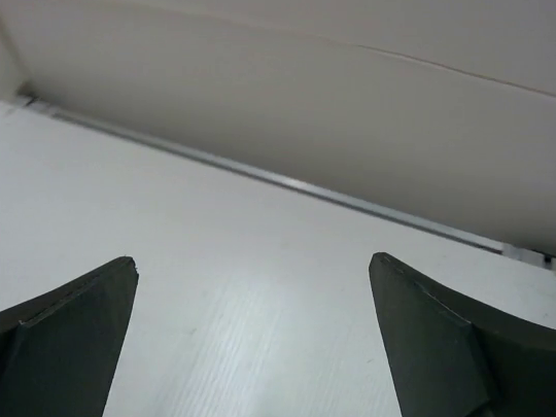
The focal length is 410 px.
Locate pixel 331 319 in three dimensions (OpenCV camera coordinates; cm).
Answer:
(4.7, 10.0, 36.5)

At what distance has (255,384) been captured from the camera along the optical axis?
13.24 inches

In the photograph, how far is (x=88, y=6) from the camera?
1.447 feet

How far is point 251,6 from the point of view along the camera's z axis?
1.197 feet

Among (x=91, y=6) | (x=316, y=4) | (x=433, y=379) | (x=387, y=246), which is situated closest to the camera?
(x=433, y=379)

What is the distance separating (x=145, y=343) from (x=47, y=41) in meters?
0.419

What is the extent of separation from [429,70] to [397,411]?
28.4 cm

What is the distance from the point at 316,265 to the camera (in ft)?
1.290

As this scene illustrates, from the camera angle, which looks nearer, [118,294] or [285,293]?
[118,294]

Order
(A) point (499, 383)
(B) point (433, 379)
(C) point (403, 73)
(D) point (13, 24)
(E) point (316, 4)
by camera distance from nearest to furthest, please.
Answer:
(A) point (499, 383)
(B) point (433, 379)
(E) point (316, 4)
(C) point (403, 73)
(D) point (13, 24)

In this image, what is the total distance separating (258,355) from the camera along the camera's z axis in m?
0.348

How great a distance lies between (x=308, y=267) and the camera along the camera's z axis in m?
0.392

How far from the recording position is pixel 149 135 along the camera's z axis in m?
0.492

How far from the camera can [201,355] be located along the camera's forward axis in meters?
0.348

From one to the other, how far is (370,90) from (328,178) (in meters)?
0.120

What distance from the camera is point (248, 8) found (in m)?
0.368

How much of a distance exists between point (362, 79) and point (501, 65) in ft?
0.378

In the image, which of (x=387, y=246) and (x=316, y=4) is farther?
(x=387, y=246)

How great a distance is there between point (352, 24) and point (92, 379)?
12.93 inches

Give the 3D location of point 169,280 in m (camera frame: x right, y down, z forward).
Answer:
(-0.104, 0.069, 0.384)

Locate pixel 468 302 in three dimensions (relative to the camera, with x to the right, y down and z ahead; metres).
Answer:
(0.046, 0.022, 0.098)

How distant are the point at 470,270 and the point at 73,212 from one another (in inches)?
15.93

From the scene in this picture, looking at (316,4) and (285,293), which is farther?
(285,293)
